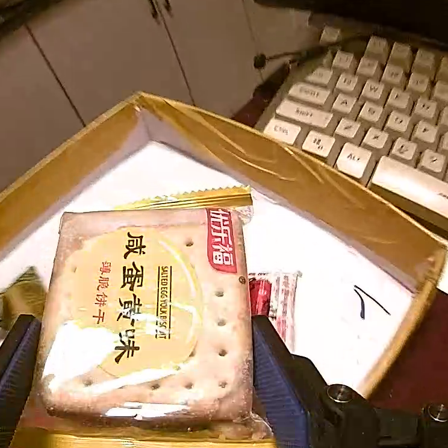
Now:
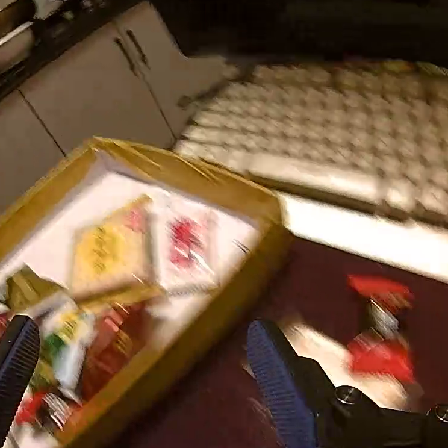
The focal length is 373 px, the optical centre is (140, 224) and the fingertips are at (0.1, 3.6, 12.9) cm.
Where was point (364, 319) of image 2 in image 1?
out of view
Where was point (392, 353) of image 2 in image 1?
out of view
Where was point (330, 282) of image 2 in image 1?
out of view
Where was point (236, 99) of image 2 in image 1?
[345, 72]
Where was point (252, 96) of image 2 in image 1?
[366, 74]
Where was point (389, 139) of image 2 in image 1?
out of view
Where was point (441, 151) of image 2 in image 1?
out of view
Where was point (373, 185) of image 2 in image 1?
out of view
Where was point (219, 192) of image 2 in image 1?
[351, 217]
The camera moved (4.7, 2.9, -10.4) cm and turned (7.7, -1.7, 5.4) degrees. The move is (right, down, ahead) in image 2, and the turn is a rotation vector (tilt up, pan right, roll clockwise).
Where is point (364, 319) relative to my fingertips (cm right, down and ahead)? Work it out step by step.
In image 1: out of view, so can't triangulate
Depth by eye ≈ 17.4 cm
Right of the camera ≈ 12.4 cm
Down from the camera ≈ 5.3 cm
Offset = (right, down, depth) - fingertips = (12.4, 5.3, 17.4) - (0.1, 3.6, 12.9) = (12.3, 1.7, 4.5) cm
Between the fingers? no
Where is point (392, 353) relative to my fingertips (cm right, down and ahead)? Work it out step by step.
In image 1: out of view, so can't triangulate
Depth by eye ≈ 15.1 cm
Right of the camera ≈ 13.0 cm
Down from the camera ≈ 6.7 cm
Offset = (right, down, depth) - fingertips = (13.0, 6.7, 15.1) - (0.1, 3.6, 12.9) = (12.9, 3.1, 2.2) cm
Between the fingers? no
